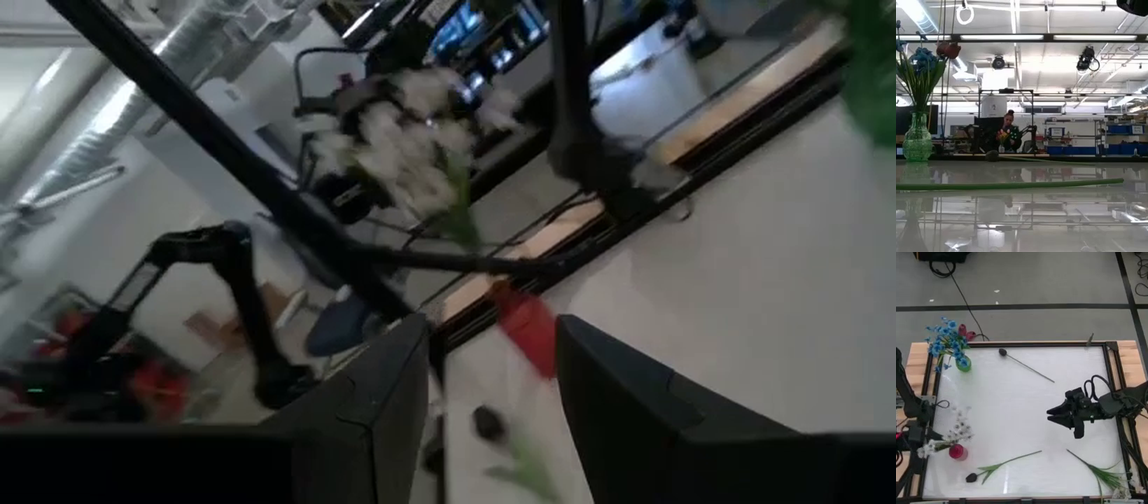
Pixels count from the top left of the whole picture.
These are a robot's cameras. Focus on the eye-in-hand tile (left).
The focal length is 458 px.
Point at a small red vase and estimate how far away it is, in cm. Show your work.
Location: (530, 332)
Edge pixels: (510, 341), (548, 309)
Size in the image = √((548 - 510)² + (341 - 309)²) = 50 px
True size ≈ 5.6 cm
Depth = focal length × true size / size in the image = 458 × 5.6 / 50 = 51.3 cm
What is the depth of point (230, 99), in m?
4.804
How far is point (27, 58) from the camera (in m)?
3.615
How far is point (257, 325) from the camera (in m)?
0.743
